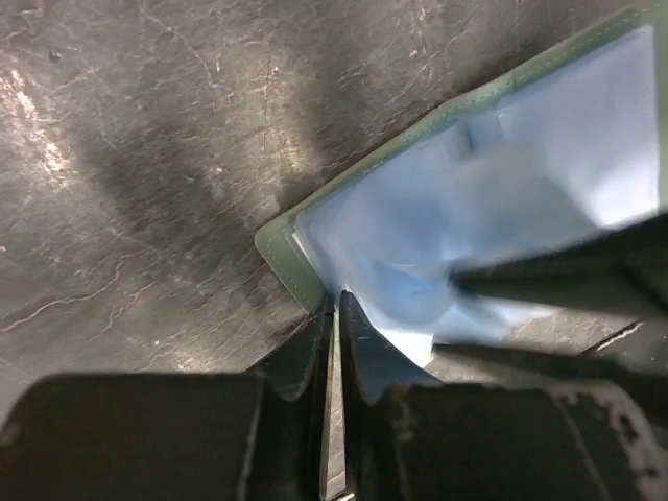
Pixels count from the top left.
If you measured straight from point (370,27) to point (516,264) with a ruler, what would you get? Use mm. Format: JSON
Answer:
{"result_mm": 82}
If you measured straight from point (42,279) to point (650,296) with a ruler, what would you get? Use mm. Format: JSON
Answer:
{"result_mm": 162}
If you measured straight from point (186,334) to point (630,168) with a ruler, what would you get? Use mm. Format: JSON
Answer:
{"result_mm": 210}
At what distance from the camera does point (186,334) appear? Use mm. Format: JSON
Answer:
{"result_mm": 136}
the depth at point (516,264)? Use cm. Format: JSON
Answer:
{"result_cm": 12.1}
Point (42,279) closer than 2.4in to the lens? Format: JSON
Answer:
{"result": false}
